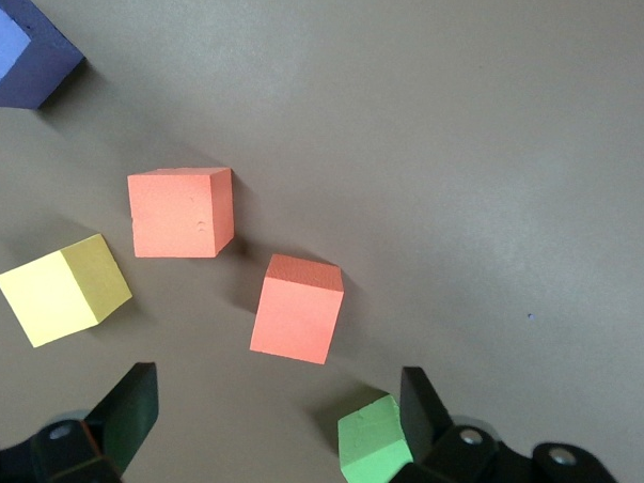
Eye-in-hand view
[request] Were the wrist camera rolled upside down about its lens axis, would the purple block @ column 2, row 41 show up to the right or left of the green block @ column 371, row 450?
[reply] Right
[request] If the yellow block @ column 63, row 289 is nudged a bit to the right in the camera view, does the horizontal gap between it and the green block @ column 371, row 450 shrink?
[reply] Yes
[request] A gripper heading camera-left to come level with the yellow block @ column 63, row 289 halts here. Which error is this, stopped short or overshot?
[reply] Stopped short
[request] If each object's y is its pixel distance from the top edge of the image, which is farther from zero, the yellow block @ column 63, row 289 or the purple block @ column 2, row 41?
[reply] The yellow block
